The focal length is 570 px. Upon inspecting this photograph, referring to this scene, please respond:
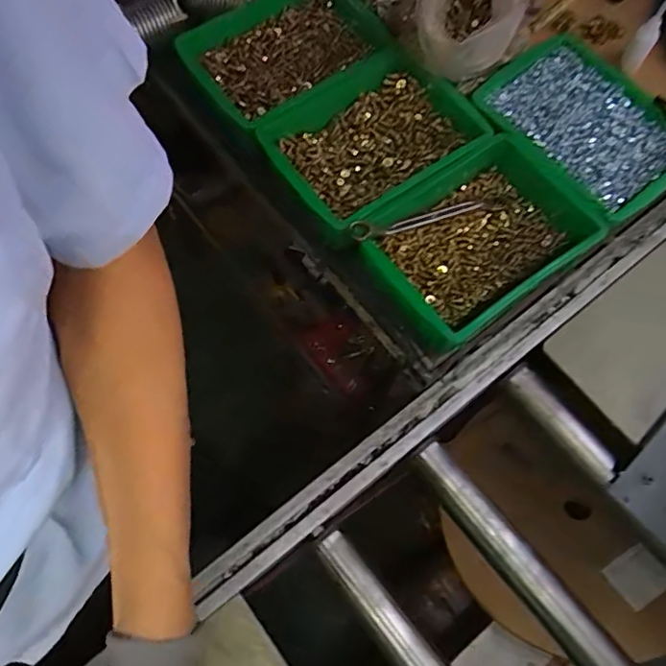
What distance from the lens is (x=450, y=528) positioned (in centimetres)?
83.4

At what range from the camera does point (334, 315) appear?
1.08 meters

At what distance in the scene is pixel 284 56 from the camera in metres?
0.78

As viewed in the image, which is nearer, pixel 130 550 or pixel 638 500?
pixel 130 550

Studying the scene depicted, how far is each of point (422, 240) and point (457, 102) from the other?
7.91 inches

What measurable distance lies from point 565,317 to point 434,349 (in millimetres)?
183

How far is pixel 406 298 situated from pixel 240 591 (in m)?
0.35

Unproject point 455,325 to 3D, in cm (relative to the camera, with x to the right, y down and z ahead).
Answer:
(13.4, -0.8, 62.6)

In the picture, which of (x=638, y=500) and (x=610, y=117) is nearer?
(x=638, y=500)

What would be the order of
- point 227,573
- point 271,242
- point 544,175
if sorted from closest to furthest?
point 227,573, point 544,175, point 271,242

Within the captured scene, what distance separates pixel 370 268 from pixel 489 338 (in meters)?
0.17

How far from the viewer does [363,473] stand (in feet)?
2.08

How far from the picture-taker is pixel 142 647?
288 millimetres

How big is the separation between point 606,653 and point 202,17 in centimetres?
92.7

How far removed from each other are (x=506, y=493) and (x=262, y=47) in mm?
748

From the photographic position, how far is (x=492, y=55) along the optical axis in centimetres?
68.9

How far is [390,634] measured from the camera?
58.8 cm

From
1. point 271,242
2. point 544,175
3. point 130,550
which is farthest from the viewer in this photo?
point 271,242

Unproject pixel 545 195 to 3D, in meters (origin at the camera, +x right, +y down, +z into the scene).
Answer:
(0.264, -0.171, 0.711)

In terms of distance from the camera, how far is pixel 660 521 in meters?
0.63

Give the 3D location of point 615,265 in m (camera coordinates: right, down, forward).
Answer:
(0.361, -0.086, 0.730)

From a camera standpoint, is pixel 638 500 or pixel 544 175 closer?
pixel 638 500

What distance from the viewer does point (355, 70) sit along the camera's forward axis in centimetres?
76.8
